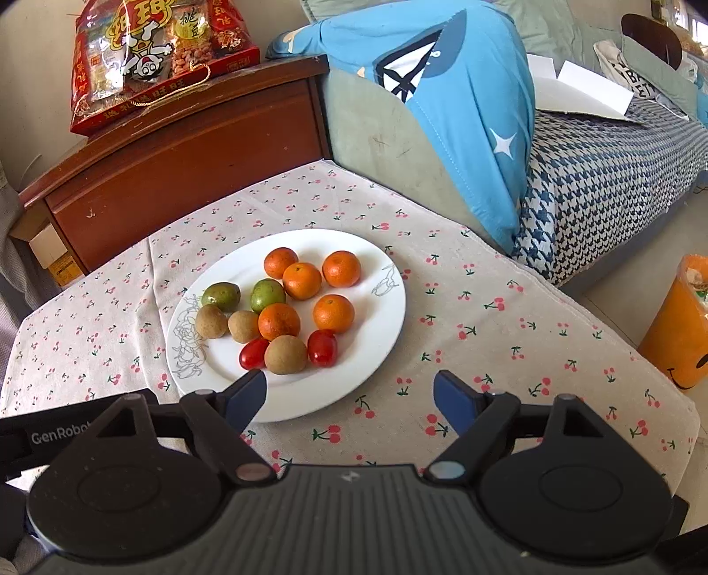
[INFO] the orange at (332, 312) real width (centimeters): 3.1
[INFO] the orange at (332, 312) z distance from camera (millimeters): 233
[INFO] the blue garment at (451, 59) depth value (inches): 8.0
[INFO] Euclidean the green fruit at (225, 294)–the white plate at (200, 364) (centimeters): 6.3
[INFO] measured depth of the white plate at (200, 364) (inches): 9.3
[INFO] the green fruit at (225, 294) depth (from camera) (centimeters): 26.5
